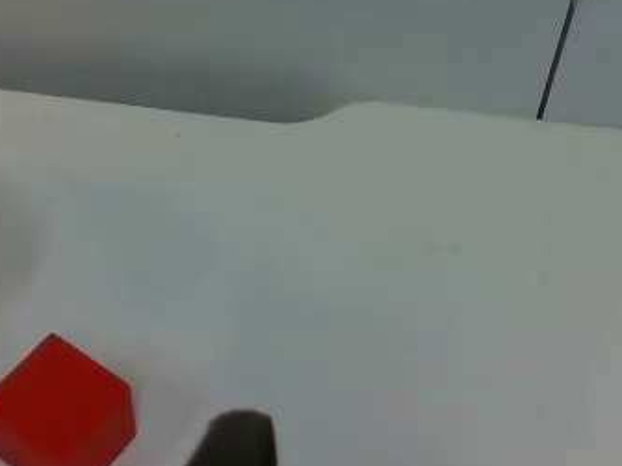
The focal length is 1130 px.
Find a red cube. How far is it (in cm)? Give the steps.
Pixel: (60, 418)
Endpoints: (9, 373), (112, 462)
Apparent size = √((112 − 9)² + (462 − 373)²) = 136 px
Actual size ≈ 6.4 cm
Distance = focal length × actual size ÷ apparent size = 1130 × 6.4 ÷ 136 = 53.2 cm
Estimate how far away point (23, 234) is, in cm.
63.9
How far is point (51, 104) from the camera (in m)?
0.708
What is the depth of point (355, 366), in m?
0.591
